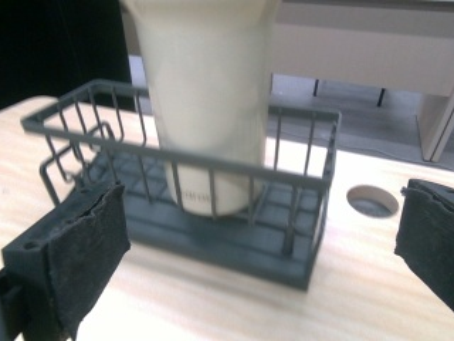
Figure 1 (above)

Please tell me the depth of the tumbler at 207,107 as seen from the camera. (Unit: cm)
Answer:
18.0
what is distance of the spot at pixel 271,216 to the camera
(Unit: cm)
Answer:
26.1
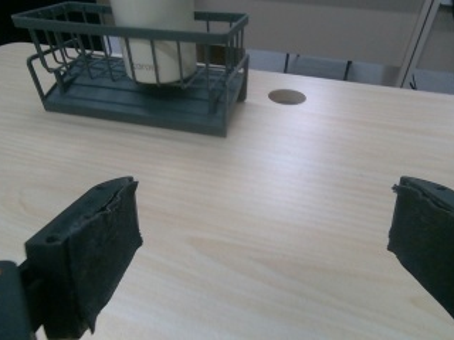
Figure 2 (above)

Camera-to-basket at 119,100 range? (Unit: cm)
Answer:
36.3
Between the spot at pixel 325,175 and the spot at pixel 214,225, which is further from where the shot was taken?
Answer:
spot at pixel 325,175
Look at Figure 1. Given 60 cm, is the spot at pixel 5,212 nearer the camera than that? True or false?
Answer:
True
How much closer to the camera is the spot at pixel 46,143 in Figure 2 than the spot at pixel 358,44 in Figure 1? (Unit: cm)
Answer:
96.6
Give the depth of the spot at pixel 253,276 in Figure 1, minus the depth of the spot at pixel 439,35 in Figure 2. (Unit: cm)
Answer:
-103.8
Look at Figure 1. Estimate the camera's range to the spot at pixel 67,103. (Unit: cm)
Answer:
27.1
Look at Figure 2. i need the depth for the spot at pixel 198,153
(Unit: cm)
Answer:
30.8
